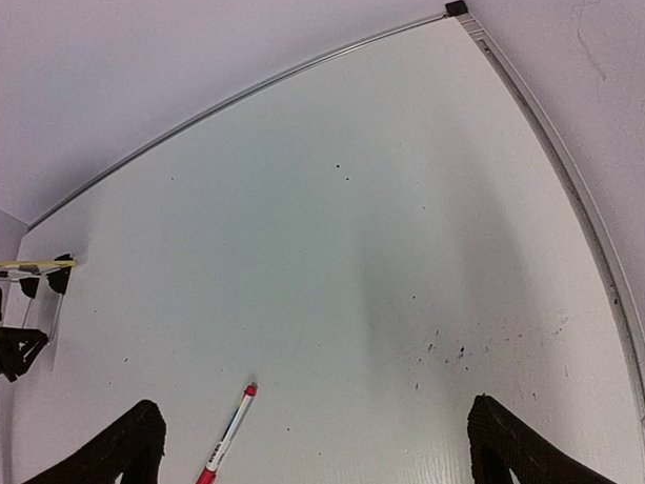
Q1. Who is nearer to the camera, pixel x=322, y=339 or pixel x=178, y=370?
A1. pixel x=322, y=339

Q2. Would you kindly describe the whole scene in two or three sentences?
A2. The view looks onto a pale, mostly bare surface with scattered dark specks and smudges, bordered by a metal-looking edge strip. A single pen lies near the bottom, between two dark gripper fingers. At the left edge there are some black parts and a thin yellow strip.

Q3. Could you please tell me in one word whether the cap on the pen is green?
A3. Red

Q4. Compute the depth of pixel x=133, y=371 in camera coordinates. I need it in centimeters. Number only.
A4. 39.5

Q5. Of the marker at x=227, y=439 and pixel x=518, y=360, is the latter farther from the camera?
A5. No

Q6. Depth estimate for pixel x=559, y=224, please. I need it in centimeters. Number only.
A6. 26.7

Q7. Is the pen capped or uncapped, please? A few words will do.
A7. It looks capped

